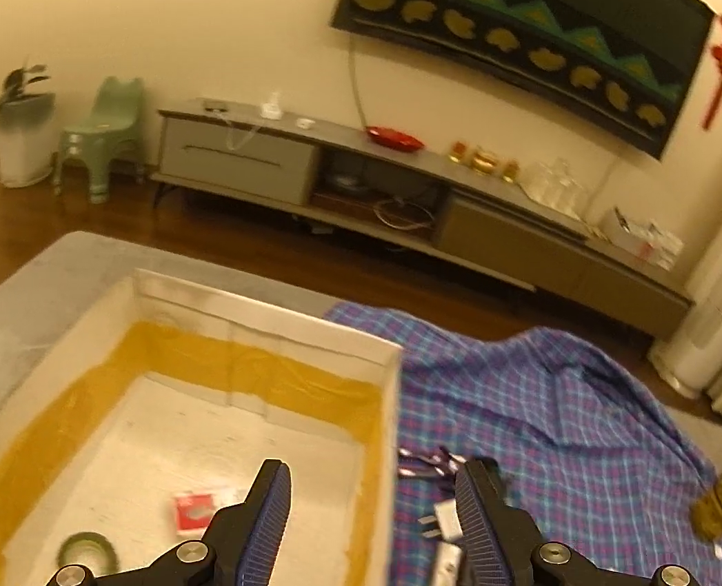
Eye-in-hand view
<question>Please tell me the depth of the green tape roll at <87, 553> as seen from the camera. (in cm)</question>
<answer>20.9 cm</answer>
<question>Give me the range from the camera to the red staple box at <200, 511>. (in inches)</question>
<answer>10.3 in</answer>
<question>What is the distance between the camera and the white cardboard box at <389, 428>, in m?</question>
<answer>0.247 m</answer>
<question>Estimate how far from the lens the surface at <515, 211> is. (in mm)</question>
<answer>1445 mm</answer>
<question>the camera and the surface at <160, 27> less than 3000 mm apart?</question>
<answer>Yes</answer>
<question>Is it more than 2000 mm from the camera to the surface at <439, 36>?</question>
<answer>No</answer>
